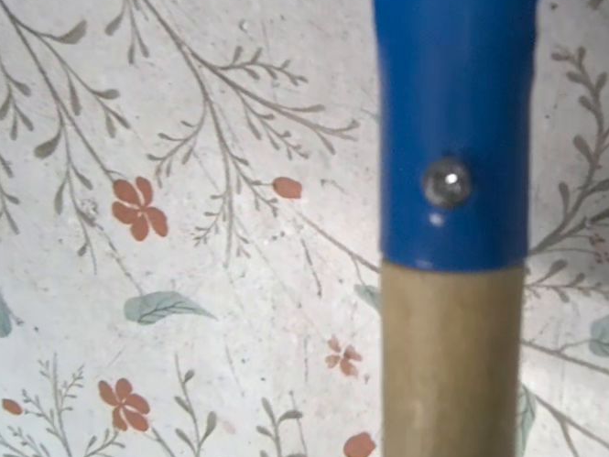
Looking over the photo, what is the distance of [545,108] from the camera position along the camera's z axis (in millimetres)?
127

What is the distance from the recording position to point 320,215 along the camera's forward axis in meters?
0.163

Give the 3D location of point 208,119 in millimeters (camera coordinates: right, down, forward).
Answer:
(-23, -27, 171)

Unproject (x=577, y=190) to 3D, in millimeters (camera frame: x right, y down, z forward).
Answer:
(61, -8, 129)

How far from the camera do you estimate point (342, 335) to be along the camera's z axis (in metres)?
0.171

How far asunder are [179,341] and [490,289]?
139 mm

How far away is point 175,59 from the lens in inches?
6.72

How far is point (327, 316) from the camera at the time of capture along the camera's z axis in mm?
171

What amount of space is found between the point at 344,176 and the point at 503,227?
0.084 metres

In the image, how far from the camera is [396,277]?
79mm

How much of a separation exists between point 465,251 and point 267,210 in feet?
0.330

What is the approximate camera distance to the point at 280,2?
0.151 meters

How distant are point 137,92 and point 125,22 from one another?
17 mm

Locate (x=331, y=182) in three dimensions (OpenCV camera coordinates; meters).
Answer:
(0.008, -0.011, 0.158)

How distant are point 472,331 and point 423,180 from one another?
19 mm

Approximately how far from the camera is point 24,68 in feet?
0.643

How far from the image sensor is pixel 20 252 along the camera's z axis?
0.720ft

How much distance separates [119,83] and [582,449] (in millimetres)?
151
